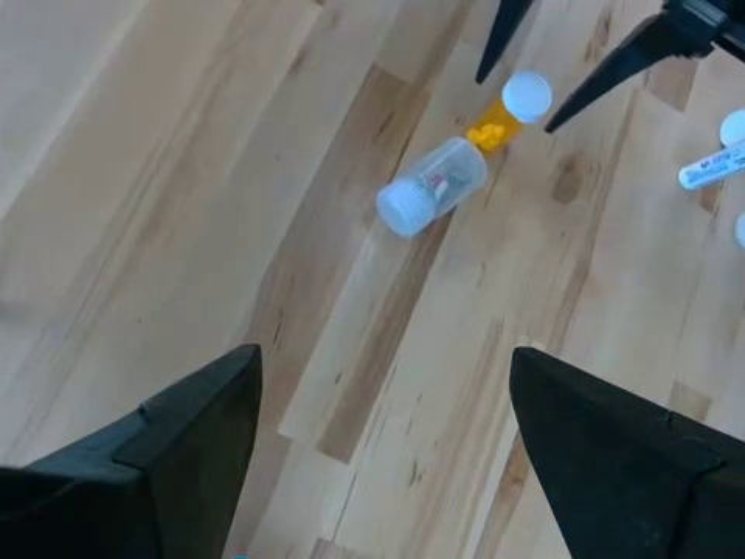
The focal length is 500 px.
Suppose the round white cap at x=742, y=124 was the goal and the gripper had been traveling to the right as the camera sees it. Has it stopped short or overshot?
Stopped short.
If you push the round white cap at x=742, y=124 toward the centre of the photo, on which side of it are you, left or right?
Right.
